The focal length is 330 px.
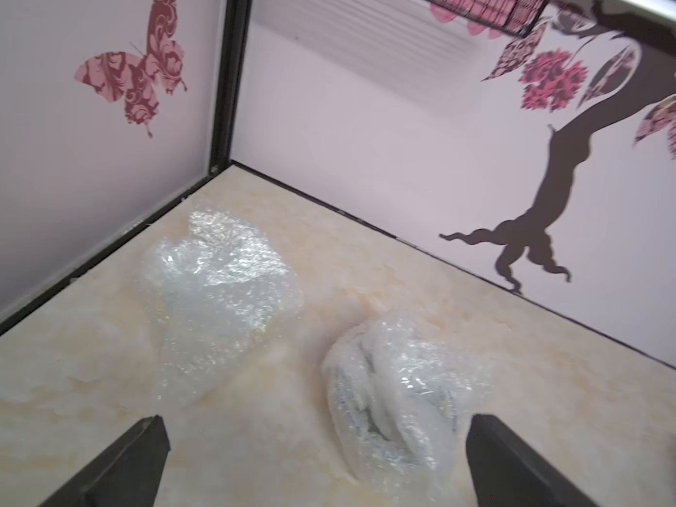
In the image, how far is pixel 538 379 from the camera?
1.544 feet

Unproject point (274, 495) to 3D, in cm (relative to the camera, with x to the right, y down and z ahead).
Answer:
(-5.2, 18.3, 25.9)

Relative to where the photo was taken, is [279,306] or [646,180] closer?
[279,306]

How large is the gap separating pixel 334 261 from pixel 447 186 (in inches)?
10.25

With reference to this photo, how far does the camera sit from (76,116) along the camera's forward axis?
33.9 cm

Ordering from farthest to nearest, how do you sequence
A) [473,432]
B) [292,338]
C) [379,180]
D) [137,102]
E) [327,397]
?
[379,180], [137,102], [292,338], [327,397], [473,432]

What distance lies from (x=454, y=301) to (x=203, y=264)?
1.332 ft

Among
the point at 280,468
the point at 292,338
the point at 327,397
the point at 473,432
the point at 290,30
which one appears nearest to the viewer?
the point at 473,432

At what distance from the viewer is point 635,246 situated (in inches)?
23.58

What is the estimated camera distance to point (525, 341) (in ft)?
1.740

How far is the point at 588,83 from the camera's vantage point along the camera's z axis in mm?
499

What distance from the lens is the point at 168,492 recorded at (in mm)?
235

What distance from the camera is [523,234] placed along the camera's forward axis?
0.629m

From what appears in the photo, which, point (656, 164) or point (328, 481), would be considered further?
point (656, 164)

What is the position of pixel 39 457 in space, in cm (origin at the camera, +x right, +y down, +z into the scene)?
(-21.9, 14.0, 22.1)

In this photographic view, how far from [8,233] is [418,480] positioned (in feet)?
1.487

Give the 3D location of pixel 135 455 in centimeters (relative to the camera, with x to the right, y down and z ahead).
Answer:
(-5.1, 4.7, 7.7)

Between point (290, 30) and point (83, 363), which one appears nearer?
point (83, 363)

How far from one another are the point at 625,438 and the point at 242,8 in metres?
0.787

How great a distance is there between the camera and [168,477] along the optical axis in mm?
241

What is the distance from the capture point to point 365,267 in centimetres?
52.9

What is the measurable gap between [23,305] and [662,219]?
2.984 feet

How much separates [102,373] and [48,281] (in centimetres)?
17.3
